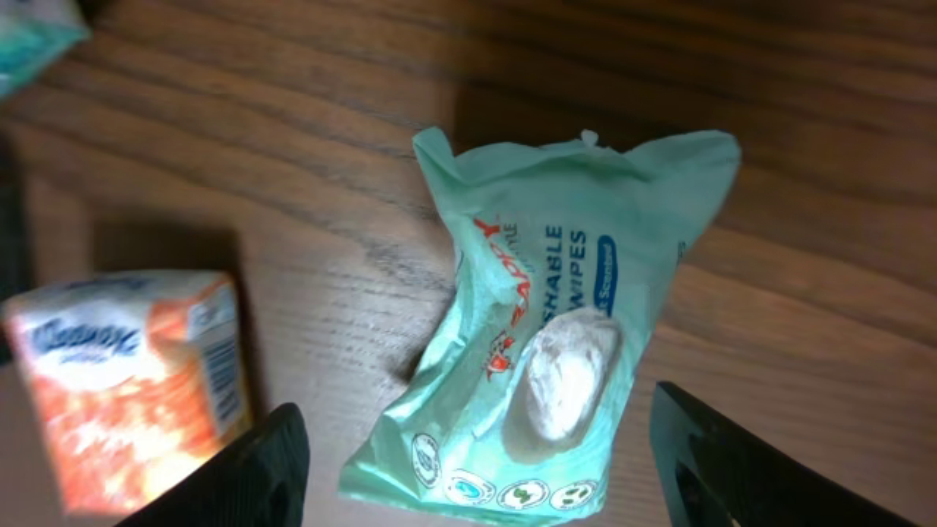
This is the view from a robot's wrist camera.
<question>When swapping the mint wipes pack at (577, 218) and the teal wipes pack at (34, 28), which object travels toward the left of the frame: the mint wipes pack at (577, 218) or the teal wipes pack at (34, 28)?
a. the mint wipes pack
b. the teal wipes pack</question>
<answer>a</answer>
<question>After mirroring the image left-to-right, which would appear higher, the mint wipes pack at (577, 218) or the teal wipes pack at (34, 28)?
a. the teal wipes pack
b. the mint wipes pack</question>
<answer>a</answer>
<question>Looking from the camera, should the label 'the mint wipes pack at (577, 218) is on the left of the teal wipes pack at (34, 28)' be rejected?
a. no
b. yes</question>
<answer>b</answer>
